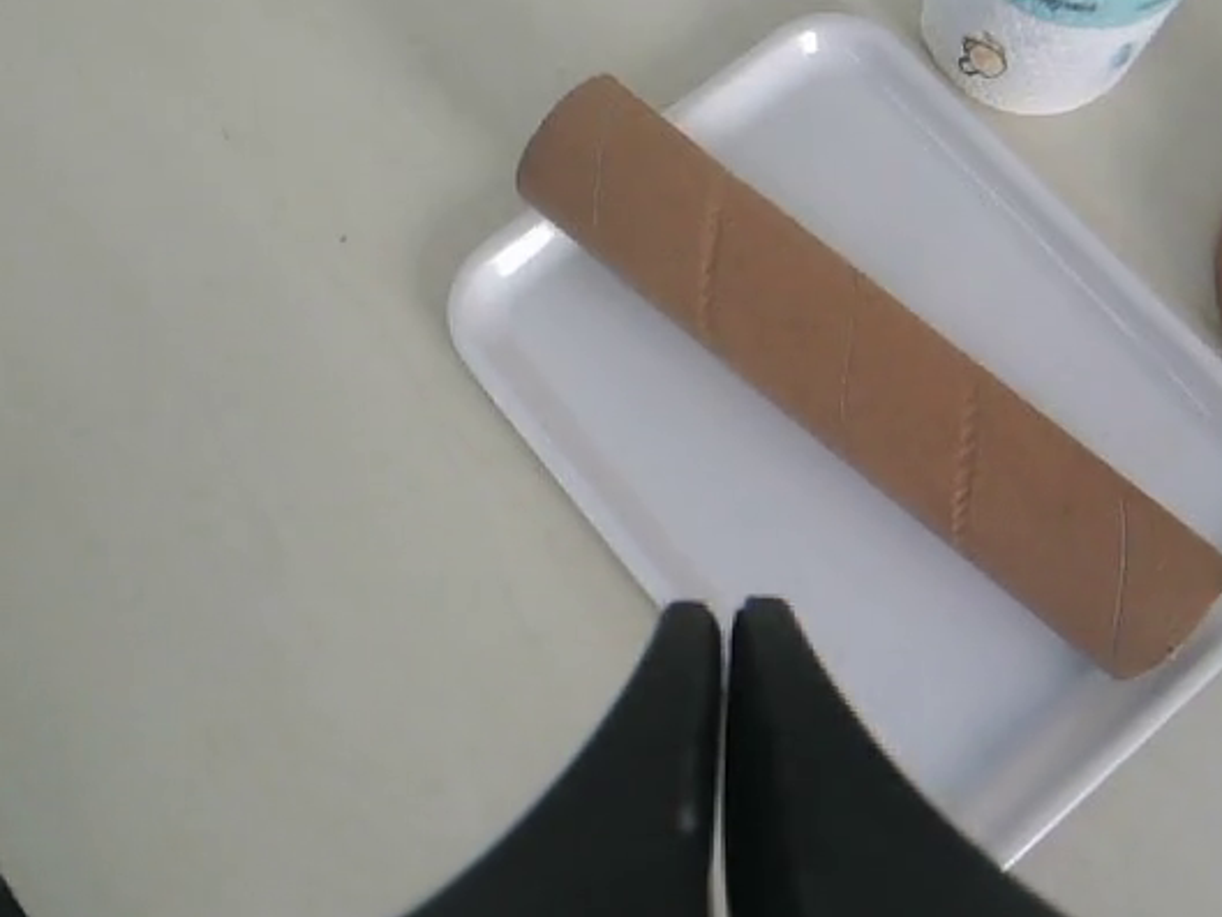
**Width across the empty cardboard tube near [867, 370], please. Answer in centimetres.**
4.8 centimetres.

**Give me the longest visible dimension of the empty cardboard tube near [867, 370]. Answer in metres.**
0.244 metres.

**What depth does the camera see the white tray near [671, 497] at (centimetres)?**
37.9 centimetres.

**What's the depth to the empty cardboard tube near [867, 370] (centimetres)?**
34.1 centimetres.

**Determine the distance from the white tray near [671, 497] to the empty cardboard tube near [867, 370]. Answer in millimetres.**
83 millimetres.

